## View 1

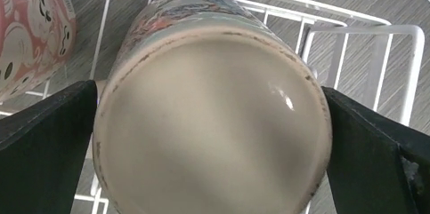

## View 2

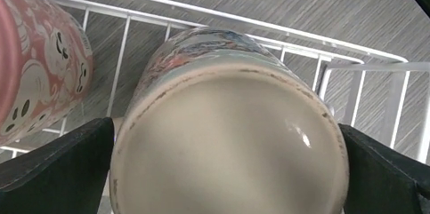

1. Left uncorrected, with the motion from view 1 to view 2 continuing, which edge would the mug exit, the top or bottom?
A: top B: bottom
B
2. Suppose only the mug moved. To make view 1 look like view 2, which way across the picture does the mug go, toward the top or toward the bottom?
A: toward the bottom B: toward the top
A
